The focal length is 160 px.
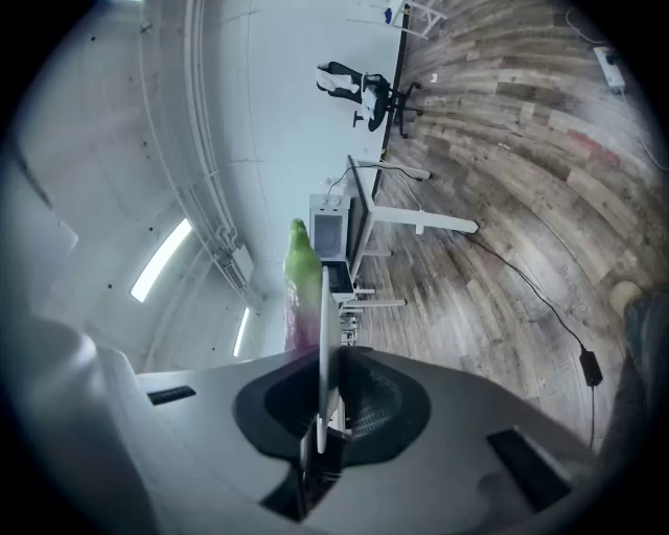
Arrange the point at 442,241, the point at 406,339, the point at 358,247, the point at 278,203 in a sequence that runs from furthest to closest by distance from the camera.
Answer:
the point at 278,203 → the point at 406,339 → the point at 442,241 → the point at 358,247

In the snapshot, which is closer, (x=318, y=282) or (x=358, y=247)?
(x=318, y=282)

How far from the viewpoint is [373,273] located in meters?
2.744

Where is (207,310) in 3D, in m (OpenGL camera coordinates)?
(-2.816, -1.035, -2.856)

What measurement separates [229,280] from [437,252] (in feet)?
12.361

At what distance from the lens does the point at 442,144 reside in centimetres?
95.4

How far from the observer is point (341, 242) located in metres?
1.008

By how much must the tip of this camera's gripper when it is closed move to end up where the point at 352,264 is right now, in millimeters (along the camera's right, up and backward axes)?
(114, 48, -855)

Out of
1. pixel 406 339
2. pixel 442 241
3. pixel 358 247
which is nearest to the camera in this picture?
pixel 358 247

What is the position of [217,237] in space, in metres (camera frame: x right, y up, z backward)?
(-2.373, 0.532, -2.752)

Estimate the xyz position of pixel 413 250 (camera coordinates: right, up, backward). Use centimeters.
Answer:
(80.1, 14.1, -152.4)

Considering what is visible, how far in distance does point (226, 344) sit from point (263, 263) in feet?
7.717

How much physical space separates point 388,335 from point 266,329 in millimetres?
3925

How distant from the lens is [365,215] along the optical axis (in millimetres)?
668

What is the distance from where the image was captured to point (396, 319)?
72.12 inches

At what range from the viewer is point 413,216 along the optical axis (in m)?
0.701

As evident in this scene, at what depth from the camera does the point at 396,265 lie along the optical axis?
190.5cm

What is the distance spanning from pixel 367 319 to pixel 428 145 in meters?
2.912

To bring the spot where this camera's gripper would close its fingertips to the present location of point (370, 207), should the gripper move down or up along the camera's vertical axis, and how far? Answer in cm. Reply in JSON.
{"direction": "up", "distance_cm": 31.1}

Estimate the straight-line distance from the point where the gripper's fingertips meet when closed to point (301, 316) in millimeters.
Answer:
24

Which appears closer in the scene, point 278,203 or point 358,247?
point 358,247

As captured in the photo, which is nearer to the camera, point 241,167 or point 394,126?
point 394,126

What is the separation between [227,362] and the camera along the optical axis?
9.847 feet

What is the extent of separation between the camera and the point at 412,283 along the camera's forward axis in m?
1.534

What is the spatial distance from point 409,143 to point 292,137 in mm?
1719

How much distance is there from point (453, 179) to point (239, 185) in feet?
10.655

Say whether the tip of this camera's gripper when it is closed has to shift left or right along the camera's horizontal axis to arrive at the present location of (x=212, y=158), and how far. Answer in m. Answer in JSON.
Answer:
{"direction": "left", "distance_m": 1.902}
